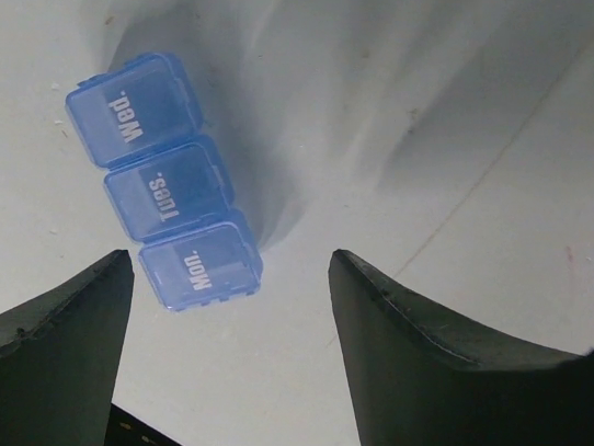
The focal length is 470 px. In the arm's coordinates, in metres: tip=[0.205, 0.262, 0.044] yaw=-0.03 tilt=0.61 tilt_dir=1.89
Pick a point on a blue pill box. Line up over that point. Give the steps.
Blue pill box: at (133, 106)
Where the gripper would land: (236, 249)
Offset right in the image ~ -0.033 m
Offset up in the image ~ 0.047 m
Image right, in the arm's axes = (cos(yaw), sin(yaw)) = (cos(-0.03), sin(-0.03)) = (1.000, -0.030)
Image up, in the arm's axes = (-sin(yaw), cos(yaw)) = (0.030, 1.000)
Move = offset right * image right + offset up * image up = -0.033 * (1.000, -0.030) + 0.047 * (0.030, 1.000) = (-0.032, 0.048) m
Target = tip + move = (0.205, 0.262) + (-0.032, 0.048) = (0.173, 0.310) m
Length of the move = sqrt((-0.032)**2 + 0.048**2) = 0.058 m
Lined up before moving (within 0.02 m)? 0.058 >= 0.02, so no
